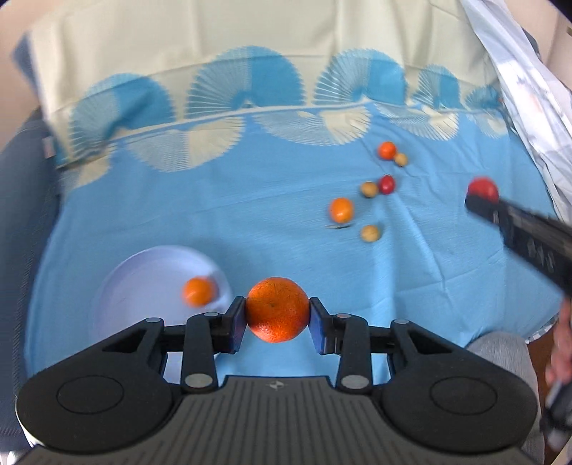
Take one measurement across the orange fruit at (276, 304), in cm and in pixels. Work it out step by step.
True size ≈ 3.3 cm
Edge pixels: (275, 277), (278, 342)
Size in pixels = √((278 − 275)² + (342 − 277)²) = 65 px
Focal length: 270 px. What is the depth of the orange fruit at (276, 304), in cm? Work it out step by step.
Distance = focal length × true size ÷ size in pixels = 270 × 3.3 ÷ 65 = 13.7 cm
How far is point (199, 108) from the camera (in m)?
0.52
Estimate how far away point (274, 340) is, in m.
0.13
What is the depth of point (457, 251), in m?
0.36
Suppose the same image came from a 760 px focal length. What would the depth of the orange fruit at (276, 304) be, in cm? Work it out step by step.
Distance = focal length × true size ÷ size in pixels = 760 × 3.3 ÷ 65 = 38.6 cm
